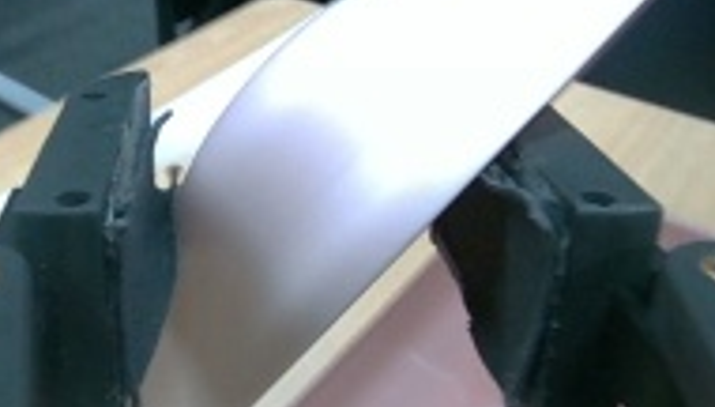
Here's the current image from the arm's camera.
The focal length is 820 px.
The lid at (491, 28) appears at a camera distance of 9 centimetres.
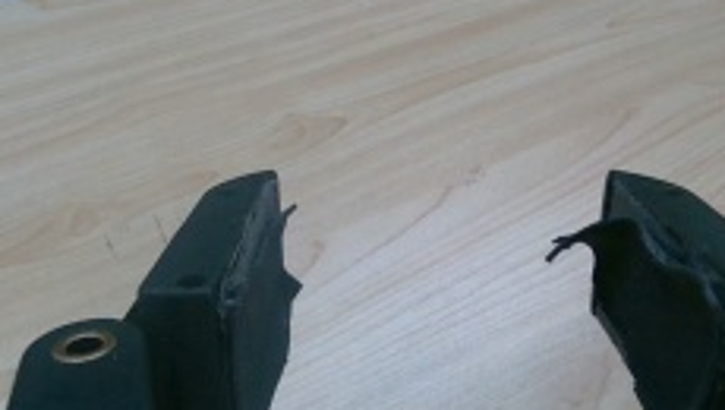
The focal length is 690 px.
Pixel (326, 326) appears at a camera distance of 25 centimetres.
